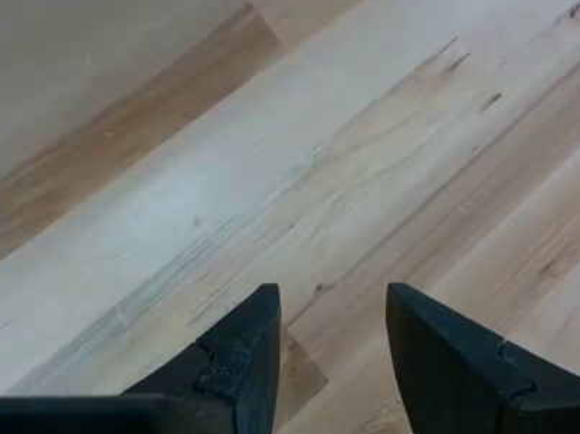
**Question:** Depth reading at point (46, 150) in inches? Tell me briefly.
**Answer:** Roughly 8.1 inches from the viewpoint.

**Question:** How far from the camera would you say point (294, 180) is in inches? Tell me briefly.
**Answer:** Roughly 8.8 inches.

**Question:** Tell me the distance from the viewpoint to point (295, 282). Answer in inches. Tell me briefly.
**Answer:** Estimated at 8.6 inches.

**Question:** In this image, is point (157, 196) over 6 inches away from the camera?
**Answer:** yes

